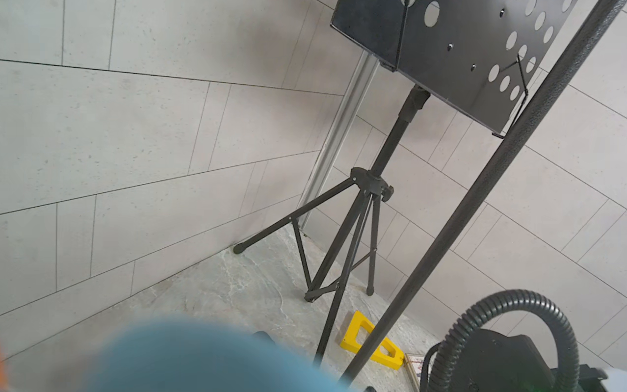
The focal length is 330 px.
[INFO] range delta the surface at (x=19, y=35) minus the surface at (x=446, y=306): -485 millimetres.
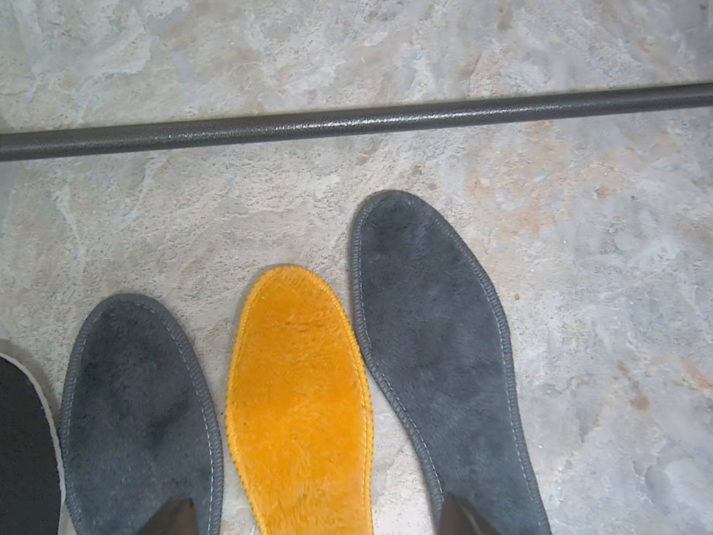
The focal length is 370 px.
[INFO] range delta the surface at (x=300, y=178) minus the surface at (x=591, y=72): -49 millimetres.
